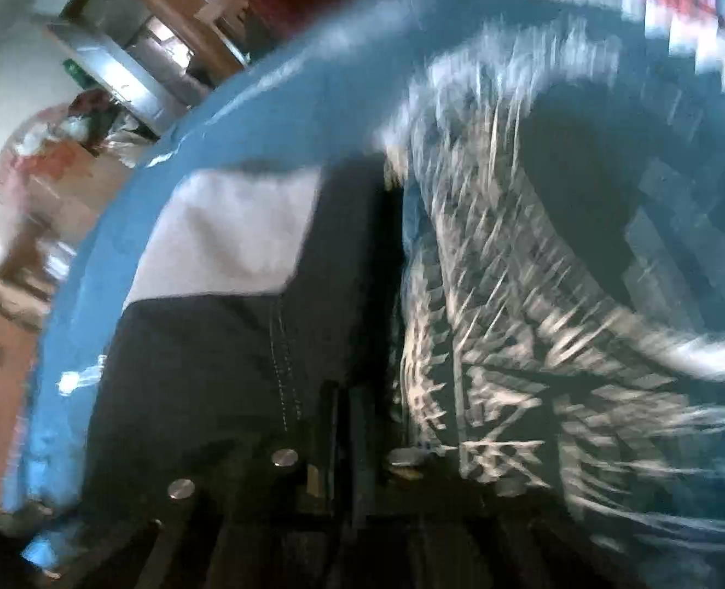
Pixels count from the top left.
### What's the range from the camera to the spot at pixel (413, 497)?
6.3 centimetres.

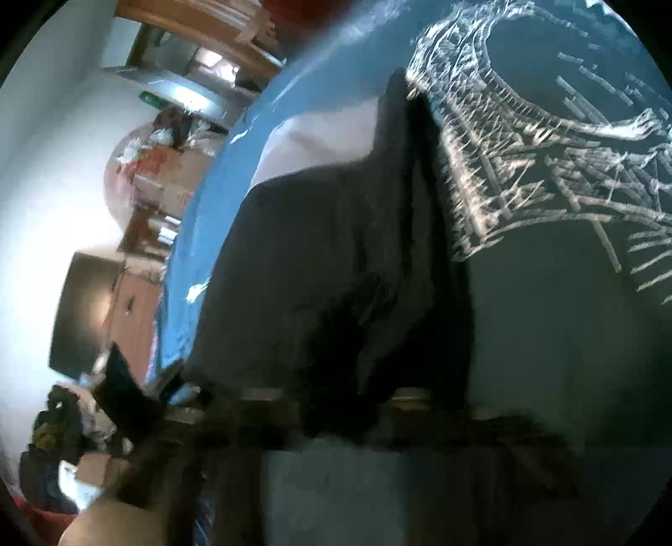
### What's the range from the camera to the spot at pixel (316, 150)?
26.2 centimetres.

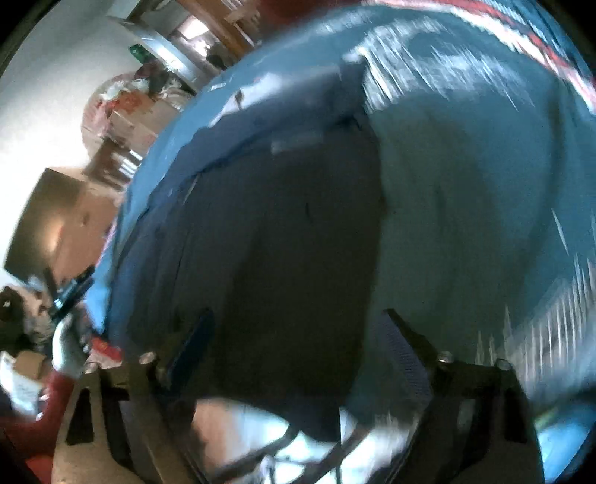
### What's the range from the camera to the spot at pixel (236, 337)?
18.3 centimetres.

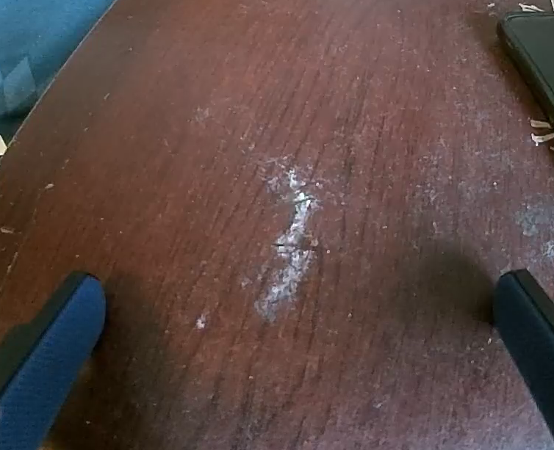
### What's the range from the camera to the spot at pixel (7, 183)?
16.0 centimetres.

